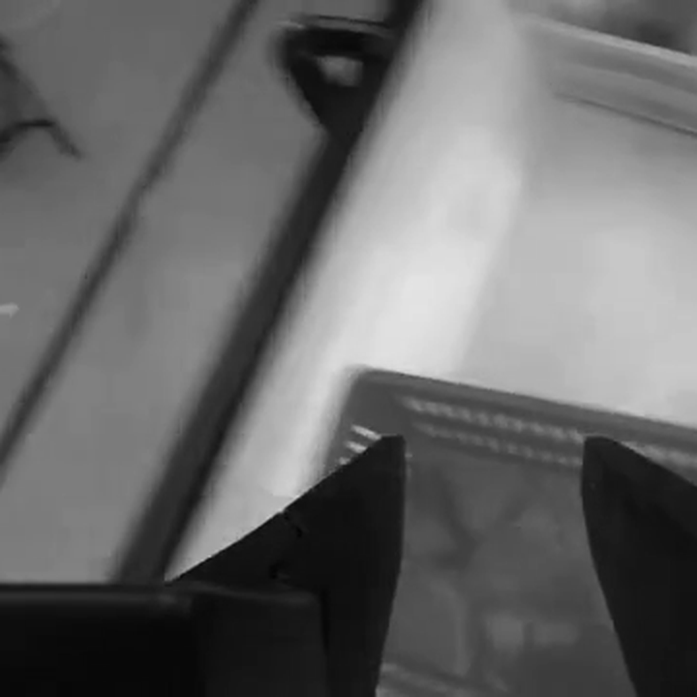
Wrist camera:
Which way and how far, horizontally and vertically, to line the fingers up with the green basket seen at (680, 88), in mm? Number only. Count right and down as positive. (+97, -72)
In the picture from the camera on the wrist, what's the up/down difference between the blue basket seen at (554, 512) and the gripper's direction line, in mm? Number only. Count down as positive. +90
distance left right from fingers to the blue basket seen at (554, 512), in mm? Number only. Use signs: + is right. +38
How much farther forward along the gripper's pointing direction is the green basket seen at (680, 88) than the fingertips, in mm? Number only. 201
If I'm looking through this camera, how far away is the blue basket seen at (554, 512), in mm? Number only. 252
